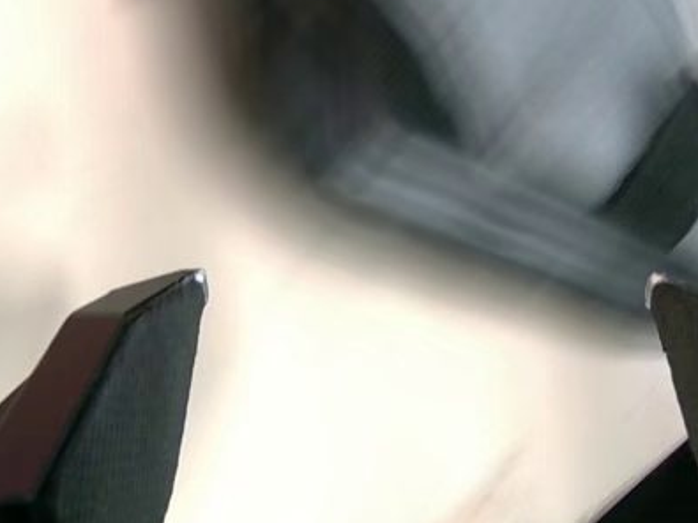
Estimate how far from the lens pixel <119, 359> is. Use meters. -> roughly 0.071 meters
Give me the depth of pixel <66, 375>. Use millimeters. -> roughly 69 millimeters
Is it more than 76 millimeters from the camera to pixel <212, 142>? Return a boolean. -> true
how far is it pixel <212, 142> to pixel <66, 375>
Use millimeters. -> roughly 90 millimeters
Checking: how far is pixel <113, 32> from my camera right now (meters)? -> roughly 0.139 meters
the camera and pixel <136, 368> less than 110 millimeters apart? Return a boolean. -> true
